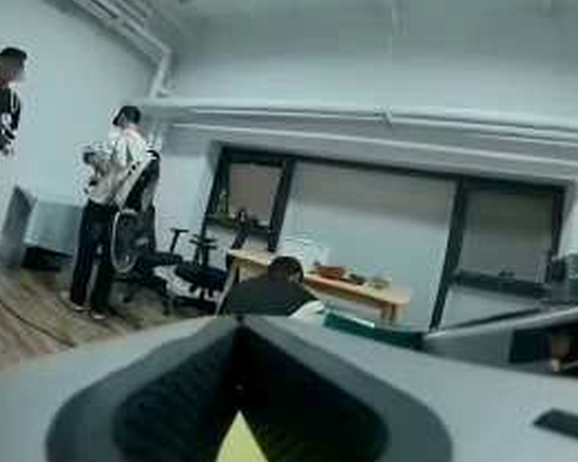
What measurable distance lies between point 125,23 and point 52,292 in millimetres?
2647

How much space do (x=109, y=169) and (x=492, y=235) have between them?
10.318 feet

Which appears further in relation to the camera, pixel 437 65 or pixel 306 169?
pixel 306 169

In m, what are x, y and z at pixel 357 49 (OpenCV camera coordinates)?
(0.690, -1.653, 2.817)

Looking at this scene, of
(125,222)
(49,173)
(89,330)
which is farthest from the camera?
(49,173)

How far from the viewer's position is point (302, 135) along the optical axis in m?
2.972

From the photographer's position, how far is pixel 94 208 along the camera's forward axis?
7.382 ft

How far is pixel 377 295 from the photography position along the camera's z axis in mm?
2117

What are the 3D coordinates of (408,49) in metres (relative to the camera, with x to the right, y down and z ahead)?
(1.120, -1.558, 2.660)

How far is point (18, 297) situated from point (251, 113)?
2353 mm

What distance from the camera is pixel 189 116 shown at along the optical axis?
10.648 ft

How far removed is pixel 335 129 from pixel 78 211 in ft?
8.148

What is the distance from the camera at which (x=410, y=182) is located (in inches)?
118.50

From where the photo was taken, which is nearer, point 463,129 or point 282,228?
point 463,129

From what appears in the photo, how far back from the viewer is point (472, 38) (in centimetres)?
246.1

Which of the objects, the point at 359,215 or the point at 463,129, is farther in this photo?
the point at 359,215

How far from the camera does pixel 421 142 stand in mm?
2663

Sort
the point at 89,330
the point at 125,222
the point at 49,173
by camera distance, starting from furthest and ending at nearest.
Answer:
the point at 49,173, the point at 125,222, the point at 89,330

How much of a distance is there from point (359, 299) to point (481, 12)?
264.4 cm

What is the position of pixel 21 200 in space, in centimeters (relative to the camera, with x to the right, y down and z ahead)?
(-243.0, -18.1, 247.5)

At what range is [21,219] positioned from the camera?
243.6cm

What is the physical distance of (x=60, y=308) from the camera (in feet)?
6.855

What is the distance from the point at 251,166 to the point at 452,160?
1993 mm
